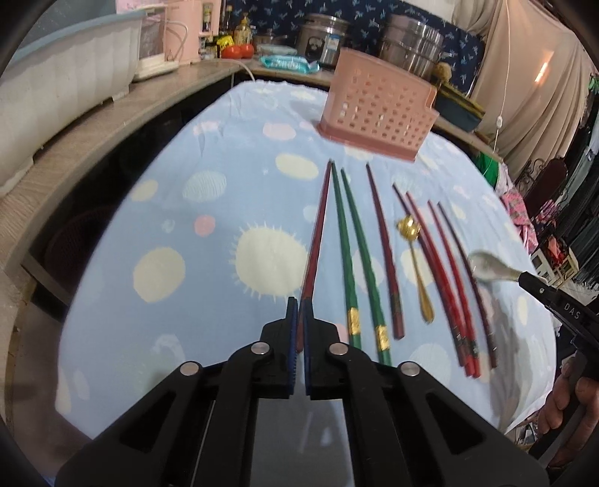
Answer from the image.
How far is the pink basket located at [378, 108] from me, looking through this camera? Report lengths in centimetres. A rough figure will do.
28 cm
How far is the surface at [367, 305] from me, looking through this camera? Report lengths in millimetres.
174 mm
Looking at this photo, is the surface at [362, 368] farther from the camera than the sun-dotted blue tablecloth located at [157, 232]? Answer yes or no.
No
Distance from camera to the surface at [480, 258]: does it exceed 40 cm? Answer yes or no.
No
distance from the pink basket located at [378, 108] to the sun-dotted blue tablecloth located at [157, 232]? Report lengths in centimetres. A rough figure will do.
32 cm
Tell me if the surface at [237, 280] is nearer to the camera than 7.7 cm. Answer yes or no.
No
